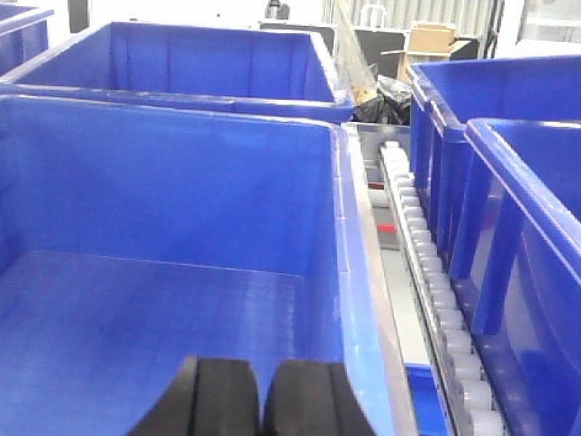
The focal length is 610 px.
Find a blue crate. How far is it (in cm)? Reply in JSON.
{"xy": [259, 73], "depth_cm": 101.4}
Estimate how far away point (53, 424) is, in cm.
43.0
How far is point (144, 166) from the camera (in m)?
0.578
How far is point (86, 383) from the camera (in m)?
0.467
